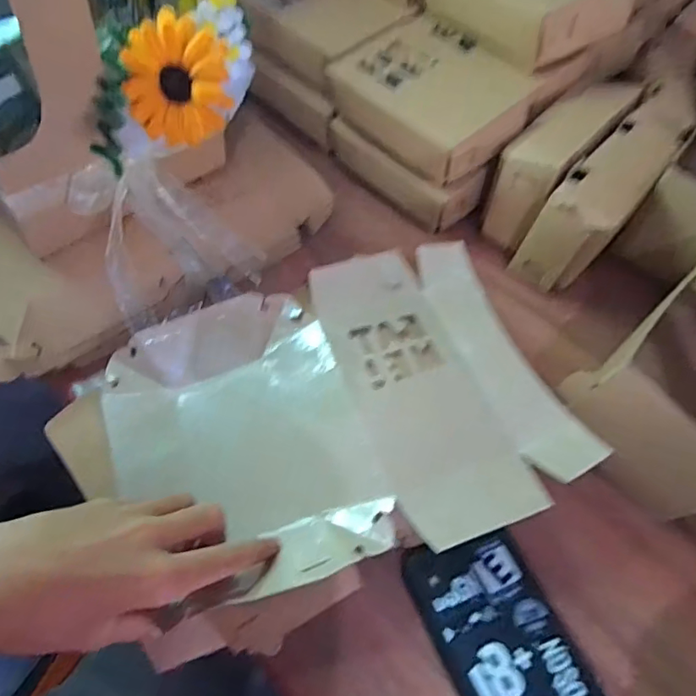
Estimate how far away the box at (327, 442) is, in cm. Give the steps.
Edge pixels: (112, 491), (507, 331)
Physical span ≈ 29.7 cm
Span in the image = √((507 - 112)² + (491 - 331)²) = 426 px
Focal length ≈ 510 px
Distance from the camera = focal length × physical span / span in the image = 510 × 29.7 / 426 = 35.6 cm
